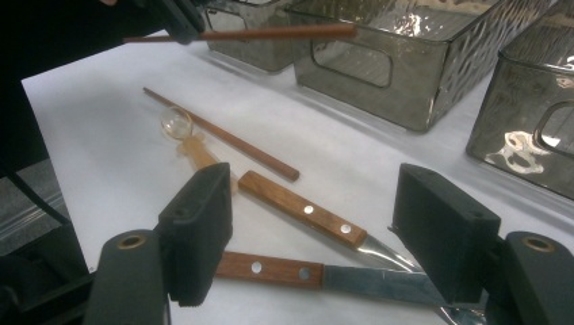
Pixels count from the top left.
### distance from pixel column 287, row 103 to pixel column 520, row 45? Report lengths in cm. Roughly is fine. Return JSON.
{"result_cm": 18}

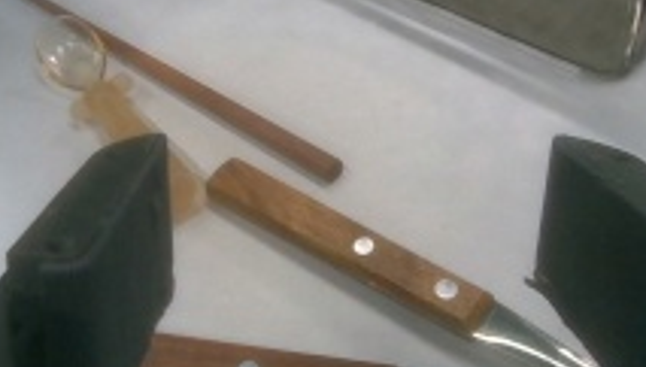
### distance from pixel column 480, row 56 to pixel column 25, row 28? Report lengths in cm. Roughly is fine. Return JSON.
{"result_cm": 22}

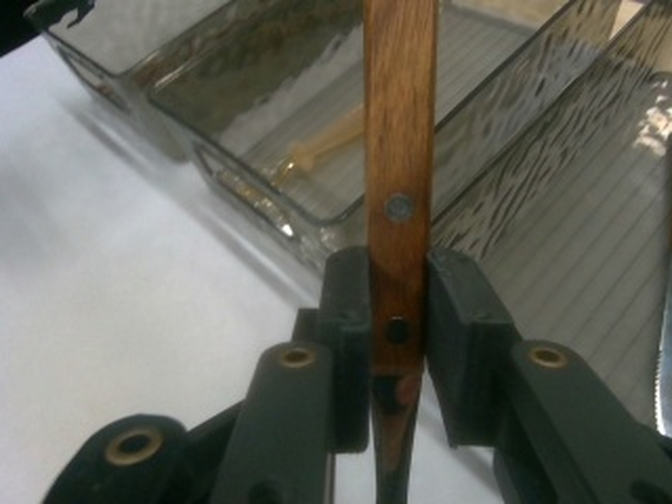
### distance from pixel column 374, row 122 to pixel column 299, row 452? Report lengths in cm. Roughly is fine. Return JSON.
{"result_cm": 6}

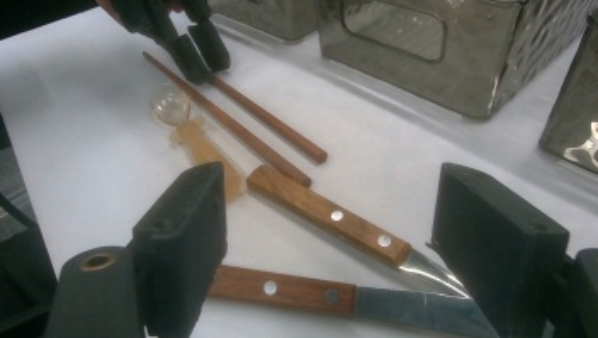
### distance from pixel column 7, row 296 to pixel column 58, row 150? Report lengths in cm. Roughly is fine. Return JSON.
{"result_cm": 10}

